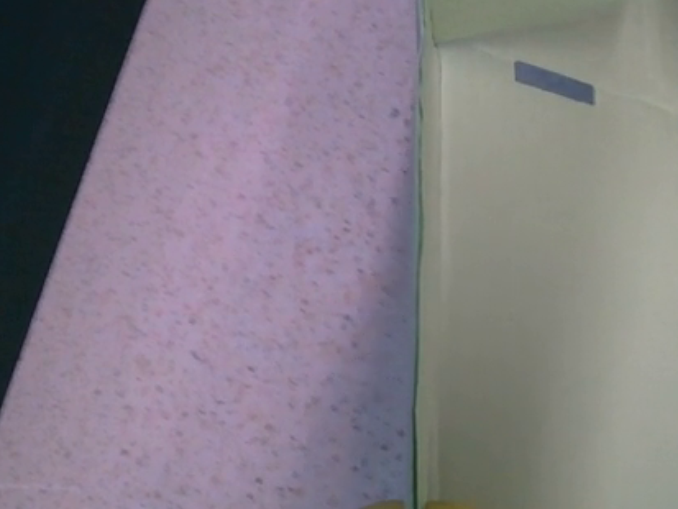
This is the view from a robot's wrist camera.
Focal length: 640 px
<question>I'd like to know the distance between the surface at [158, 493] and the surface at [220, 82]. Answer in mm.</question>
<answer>Roughly 207 millimetres.</answer>
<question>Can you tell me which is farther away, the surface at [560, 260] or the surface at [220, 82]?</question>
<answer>The surface at [220, 82].</answer>
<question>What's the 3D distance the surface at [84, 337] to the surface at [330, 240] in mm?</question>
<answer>Roughly 186 millimetres.</answer>
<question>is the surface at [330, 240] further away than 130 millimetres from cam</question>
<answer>Yes.</answer>
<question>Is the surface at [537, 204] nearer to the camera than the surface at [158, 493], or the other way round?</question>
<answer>The surface at [537, 204].</answer>
